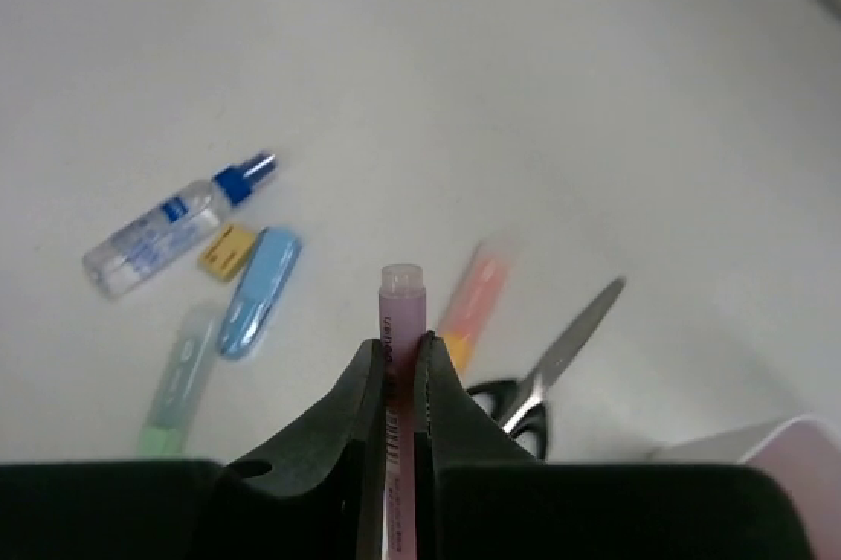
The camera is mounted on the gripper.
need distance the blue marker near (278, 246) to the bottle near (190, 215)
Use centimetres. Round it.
6cm.
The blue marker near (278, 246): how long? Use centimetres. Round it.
9cm.
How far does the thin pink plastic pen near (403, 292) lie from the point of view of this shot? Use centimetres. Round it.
14cm.
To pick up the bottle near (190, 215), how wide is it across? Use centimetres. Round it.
3cm.
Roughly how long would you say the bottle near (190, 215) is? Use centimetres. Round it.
13cm.
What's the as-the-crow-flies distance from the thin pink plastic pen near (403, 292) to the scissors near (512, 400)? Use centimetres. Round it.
23cm.
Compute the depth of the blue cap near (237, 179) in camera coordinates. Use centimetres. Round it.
38cm.
